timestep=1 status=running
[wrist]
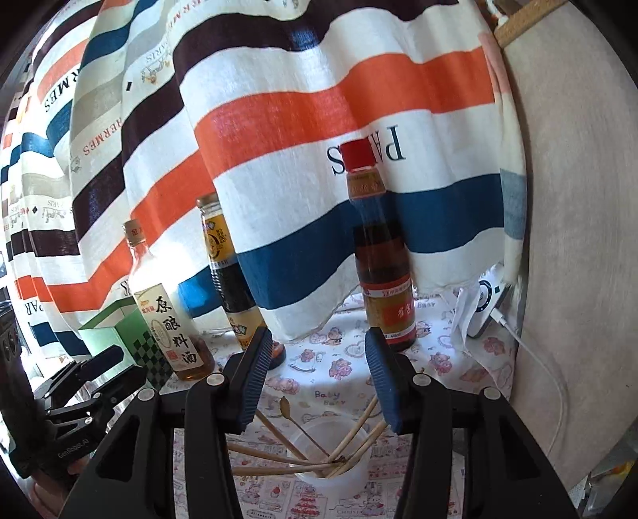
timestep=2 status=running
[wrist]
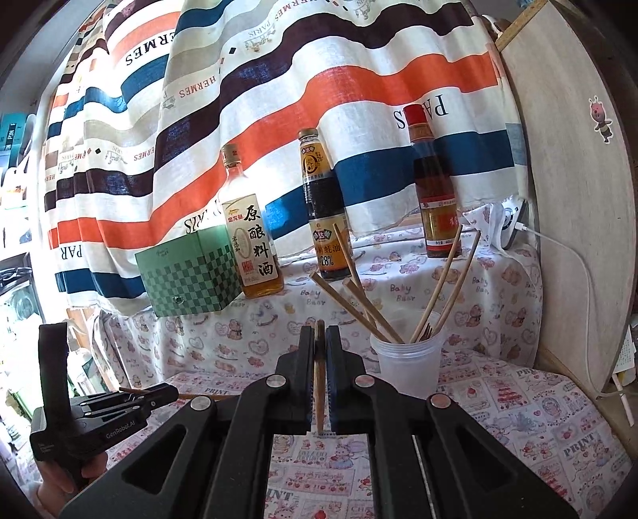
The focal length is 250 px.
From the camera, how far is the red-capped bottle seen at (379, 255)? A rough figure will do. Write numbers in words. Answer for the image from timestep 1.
Twenty-six centimetres.
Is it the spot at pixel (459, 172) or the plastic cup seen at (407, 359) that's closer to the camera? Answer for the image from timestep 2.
The plastic cup seen at (407, 359).
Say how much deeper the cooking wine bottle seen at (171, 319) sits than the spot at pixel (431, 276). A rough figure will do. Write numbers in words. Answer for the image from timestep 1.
Five centimetres.
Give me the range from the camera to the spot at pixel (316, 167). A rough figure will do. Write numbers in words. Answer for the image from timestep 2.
Thirty-five centimetres.
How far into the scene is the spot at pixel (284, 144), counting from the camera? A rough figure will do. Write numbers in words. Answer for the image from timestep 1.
Twenty-one centimetres.
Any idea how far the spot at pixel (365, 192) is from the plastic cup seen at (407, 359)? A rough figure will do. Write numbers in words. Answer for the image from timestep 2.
Twenty-two centimetres.
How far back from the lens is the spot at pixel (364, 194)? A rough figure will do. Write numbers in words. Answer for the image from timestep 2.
Thirty-two centimetres.
